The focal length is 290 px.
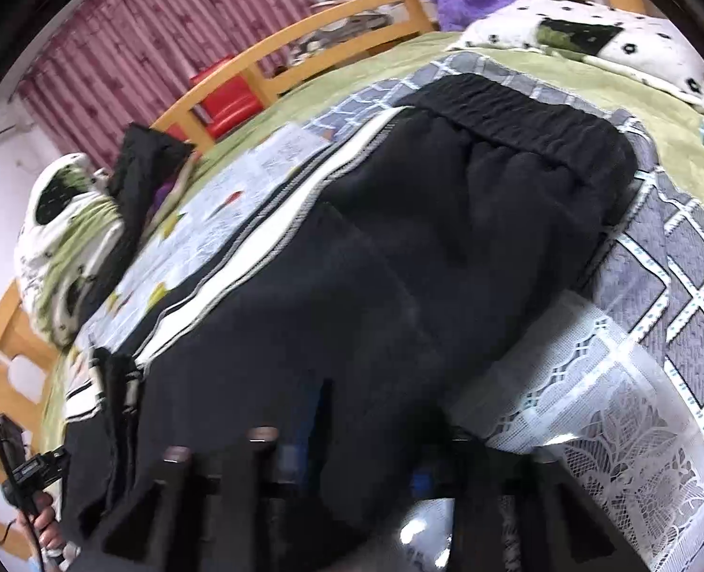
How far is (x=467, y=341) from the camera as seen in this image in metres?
0.092

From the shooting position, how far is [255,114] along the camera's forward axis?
1.450 meters

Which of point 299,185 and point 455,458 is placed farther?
point 299,185

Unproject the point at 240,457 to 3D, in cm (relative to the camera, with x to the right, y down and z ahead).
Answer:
(-3.1, 4.6, 6.5)

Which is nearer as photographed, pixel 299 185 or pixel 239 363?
pixel 239 363

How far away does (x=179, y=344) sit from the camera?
0.631 ft

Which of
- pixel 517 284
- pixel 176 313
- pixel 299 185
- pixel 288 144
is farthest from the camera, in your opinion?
pixel 288 144

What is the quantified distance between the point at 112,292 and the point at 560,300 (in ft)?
2.562

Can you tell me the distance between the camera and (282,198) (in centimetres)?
20.9

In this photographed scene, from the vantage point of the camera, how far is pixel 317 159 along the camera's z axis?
20.1cm

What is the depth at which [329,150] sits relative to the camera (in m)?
0.196

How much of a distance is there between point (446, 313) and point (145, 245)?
2.554ft

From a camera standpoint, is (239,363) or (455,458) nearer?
(455,458)

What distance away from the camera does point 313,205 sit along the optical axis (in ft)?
0.570

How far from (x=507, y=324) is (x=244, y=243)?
0.192m

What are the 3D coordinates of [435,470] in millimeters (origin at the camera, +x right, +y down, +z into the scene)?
(22, 48, 63)

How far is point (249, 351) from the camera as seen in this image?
0.478ft

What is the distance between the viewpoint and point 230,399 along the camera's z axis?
13.6 centimetres

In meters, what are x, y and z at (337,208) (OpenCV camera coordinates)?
(-0.008, -0.043, 0.157)

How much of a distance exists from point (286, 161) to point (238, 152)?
0.375 meters

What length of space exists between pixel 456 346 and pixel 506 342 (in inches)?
0.78

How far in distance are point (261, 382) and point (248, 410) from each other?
0.053 ft

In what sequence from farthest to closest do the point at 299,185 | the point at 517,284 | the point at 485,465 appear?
the point at 299,185, the point at 517,284, the point at 485,465
